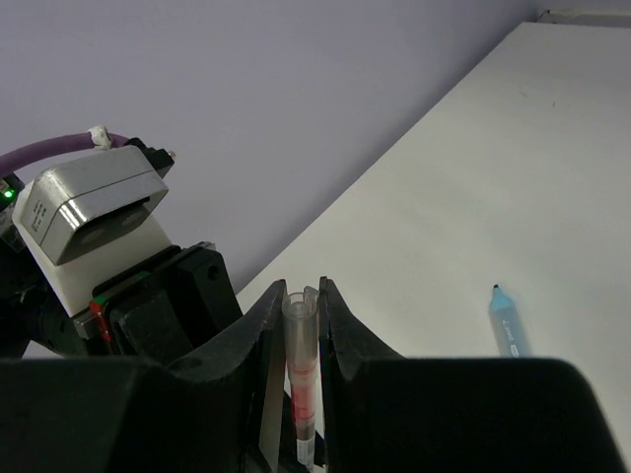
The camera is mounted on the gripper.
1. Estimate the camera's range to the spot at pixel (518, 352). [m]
0.351m
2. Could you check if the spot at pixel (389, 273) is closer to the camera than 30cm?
no
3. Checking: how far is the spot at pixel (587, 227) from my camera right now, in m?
0.387m
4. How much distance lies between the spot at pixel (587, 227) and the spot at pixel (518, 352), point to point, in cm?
14.9cm
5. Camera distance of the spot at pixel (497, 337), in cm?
37.6cm
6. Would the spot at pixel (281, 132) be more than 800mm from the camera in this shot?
no
